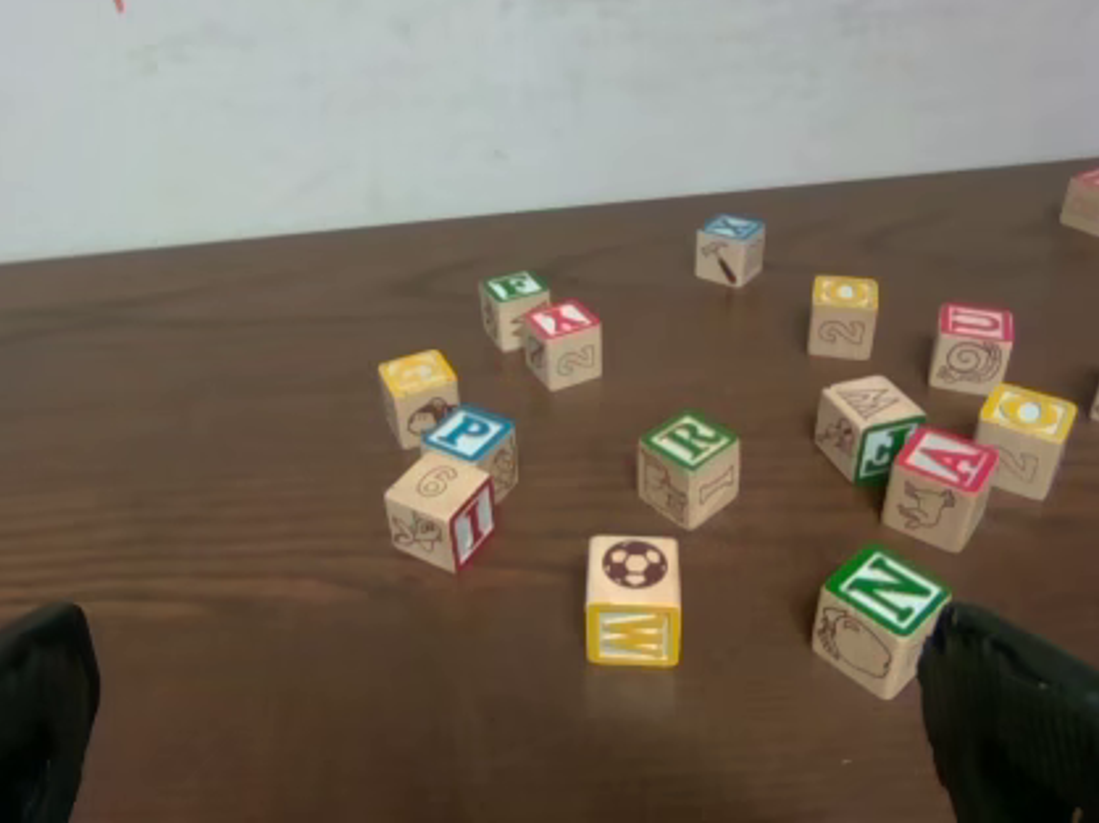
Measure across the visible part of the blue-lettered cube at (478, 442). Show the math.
Real span ~ 3.7 cm
Endpoints: (445, 418), (517, 471)
Apparent span = sqrt((517 - 445)**2 + (471 - 418)**2) = 89 px
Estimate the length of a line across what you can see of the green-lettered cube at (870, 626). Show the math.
Real span ~ 4.0 cm
Endpoints: (843, 672), (908, 564)
Apparent span = sqrt((908 - 843)**2 + (672 - 564)**2) = 126 px
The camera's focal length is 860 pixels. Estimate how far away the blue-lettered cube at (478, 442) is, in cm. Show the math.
Depth = focal length * real span / apparent span = 860 * 3.7 / 89 = 35.8 cm
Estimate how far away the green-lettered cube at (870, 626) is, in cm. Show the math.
Depth = focal length * real span / apparent span = 860 * 4.0 / 126 = 27.3 cm
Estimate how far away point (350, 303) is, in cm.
51.9
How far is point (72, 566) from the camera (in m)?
0.345
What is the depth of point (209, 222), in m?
0.613
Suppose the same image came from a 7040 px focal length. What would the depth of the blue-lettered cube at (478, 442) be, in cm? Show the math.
Depth = focal length * real span / apparent span = 7040 * 3.7 / 89 = 292.7 cm
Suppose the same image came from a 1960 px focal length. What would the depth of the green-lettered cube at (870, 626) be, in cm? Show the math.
Depth = focal length * real span / apparent span = 1960 * 4.0 / 126 = 62.2 cm
